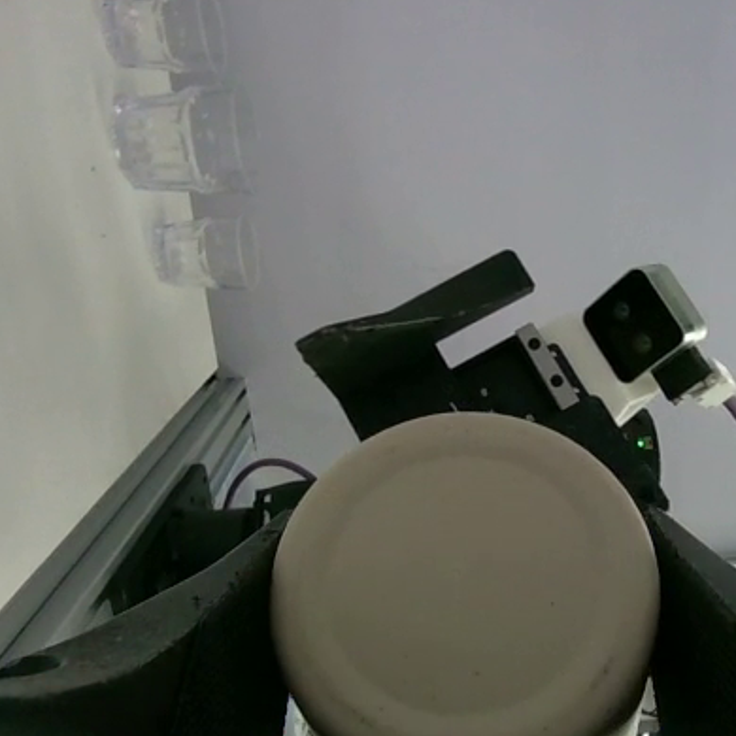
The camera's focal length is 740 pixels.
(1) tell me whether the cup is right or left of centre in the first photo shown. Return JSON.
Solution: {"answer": "left"}
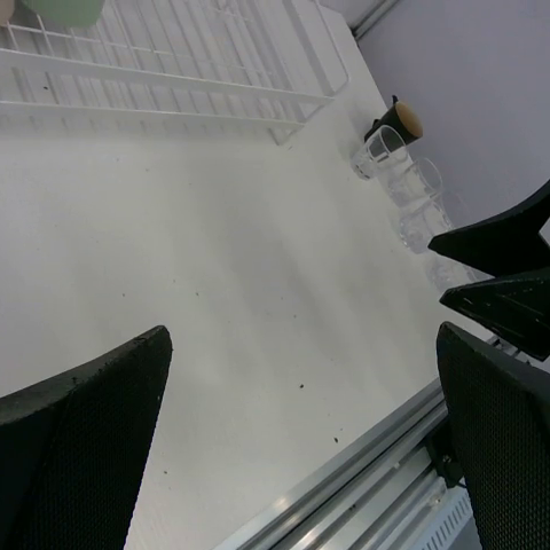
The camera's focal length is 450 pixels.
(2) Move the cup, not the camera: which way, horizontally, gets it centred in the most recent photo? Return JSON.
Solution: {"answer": "left"}
